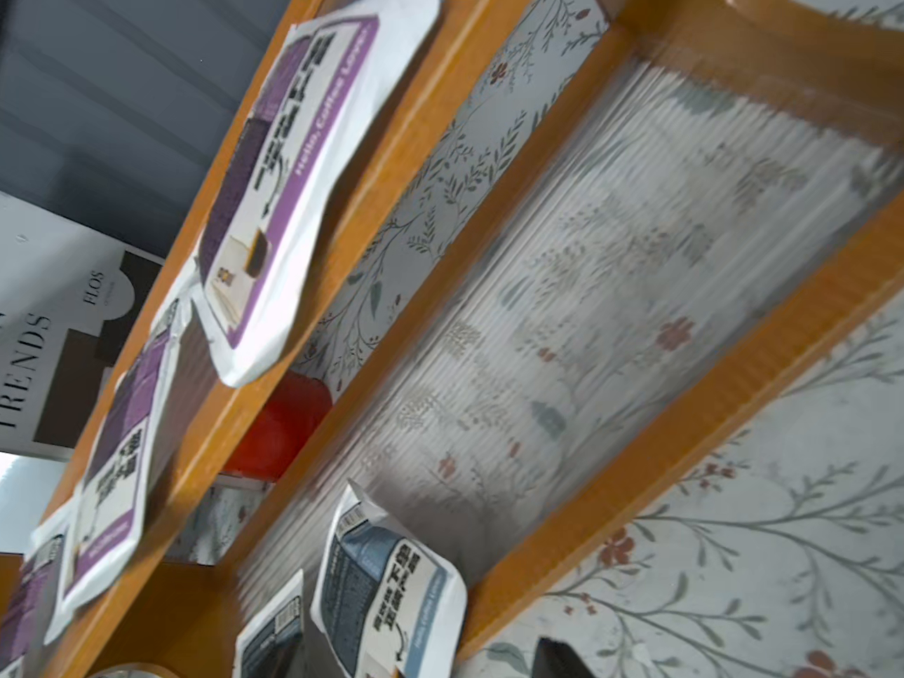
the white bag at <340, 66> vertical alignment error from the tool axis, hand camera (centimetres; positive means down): -10.5
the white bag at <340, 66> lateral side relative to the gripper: left
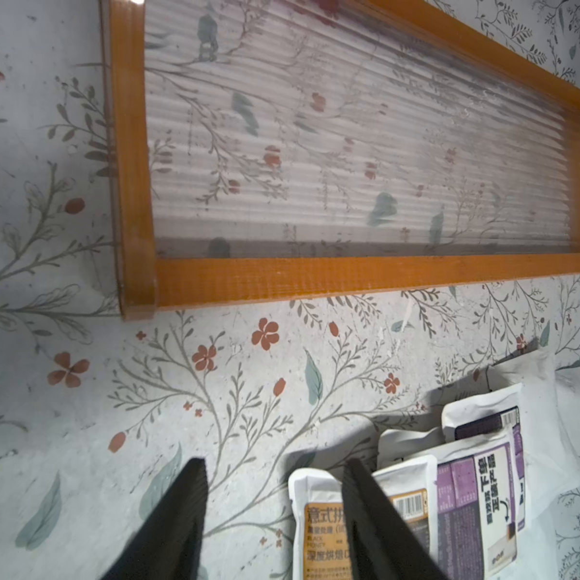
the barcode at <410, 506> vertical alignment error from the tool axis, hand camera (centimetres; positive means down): +10.2
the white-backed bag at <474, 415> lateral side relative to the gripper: right
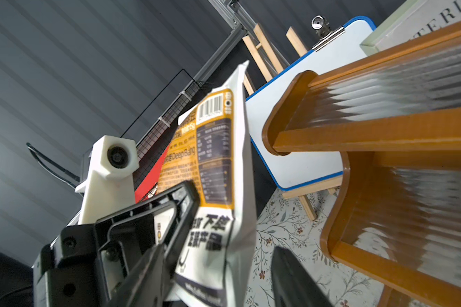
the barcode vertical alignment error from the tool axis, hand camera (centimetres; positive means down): -4.6
